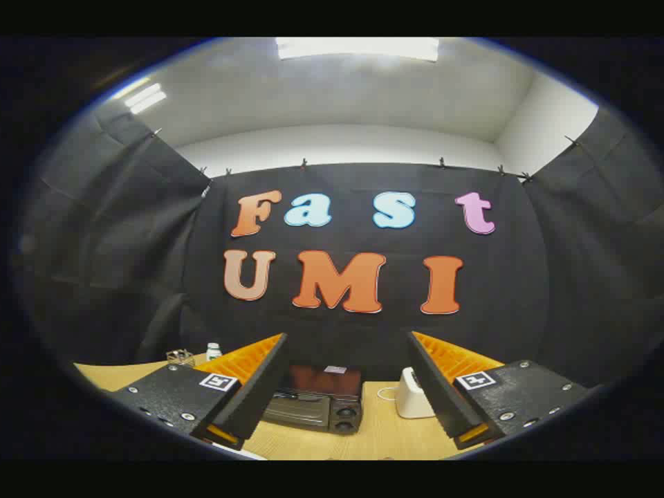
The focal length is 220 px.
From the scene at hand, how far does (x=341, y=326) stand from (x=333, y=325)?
31 millimetres

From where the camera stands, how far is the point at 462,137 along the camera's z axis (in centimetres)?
194.9

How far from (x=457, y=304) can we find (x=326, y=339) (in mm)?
551

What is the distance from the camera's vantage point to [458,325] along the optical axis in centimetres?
72.6

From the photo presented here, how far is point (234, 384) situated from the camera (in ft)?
0.231

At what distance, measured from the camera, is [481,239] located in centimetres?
82.4

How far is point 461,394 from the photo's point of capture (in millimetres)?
59

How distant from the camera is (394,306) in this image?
2.678 feet

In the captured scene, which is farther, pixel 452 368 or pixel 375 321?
pixel 375 321

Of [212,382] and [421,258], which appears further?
[421,258]

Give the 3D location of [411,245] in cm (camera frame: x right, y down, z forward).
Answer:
(32.8, -1.9, 88.7)

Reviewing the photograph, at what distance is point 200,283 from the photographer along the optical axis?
1.061 metres

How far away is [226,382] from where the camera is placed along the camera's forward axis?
0.070 metres

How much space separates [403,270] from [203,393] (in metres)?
0.867

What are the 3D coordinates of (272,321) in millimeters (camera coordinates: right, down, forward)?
(-267, 359, 905)

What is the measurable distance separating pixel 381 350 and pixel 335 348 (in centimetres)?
18.4
